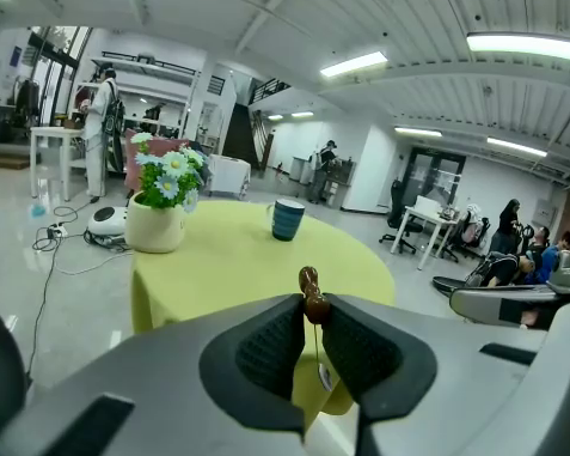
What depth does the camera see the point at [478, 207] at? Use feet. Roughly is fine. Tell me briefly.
It's 8 ft away.
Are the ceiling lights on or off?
They are on
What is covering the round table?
A yellow-green tablecloth
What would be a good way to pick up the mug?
By its handle, keeping it level
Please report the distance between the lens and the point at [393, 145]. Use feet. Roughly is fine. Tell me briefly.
It's 15 ft away.
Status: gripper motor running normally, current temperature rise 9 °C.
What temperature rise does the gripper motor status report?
The status reports a temperature rise of 9 °C.
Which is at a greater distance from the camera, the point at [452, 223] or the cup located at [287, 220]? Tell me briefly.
It's the point at [452, 223].
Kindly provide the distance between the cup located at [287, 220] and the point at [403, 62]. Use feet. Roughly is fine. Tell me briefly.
Looks like 12 ft.
